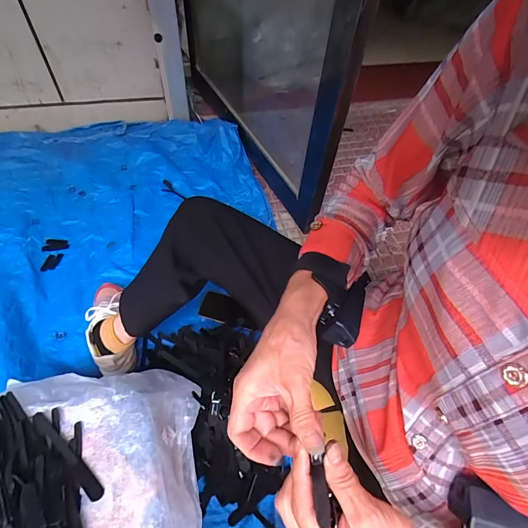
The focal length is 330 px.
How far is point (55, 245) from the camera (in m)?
0.93
